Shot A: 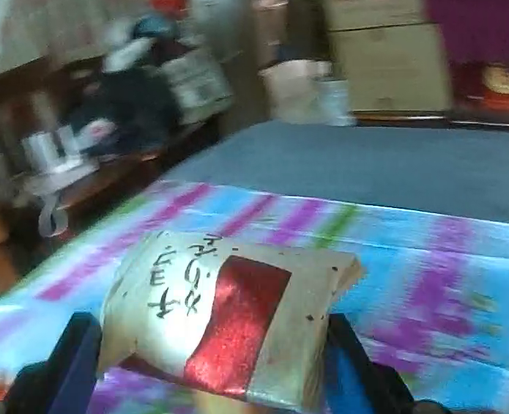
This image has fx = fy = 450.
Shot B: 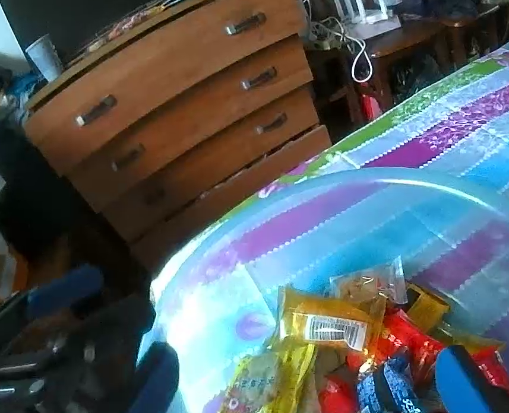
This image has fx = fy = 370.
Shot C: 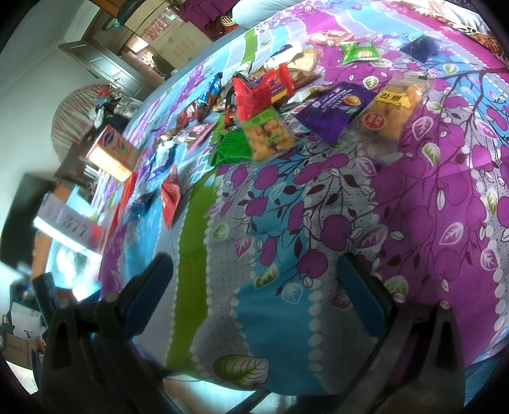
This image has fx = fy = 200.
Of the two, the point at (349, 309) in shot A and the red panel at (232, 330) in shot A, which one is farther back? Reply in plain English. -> The point at (349, 309) in shot A is the more distant one.
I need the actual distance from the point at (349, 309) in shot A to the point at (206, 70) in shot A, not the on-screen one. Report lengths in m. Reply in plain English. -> That's roughly 1.89 m.
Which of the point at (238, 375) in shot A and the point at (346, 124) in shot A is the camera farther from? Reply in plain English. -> Probably the point at (346, 124) in shot A.
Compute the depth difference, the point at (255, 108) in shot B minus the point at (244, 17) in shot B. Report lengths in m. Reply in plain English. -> About 0.21 m.
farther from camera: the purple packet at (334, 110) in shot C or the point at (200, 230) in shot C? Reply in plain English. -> It would be the point at (200, 230) in shot C.
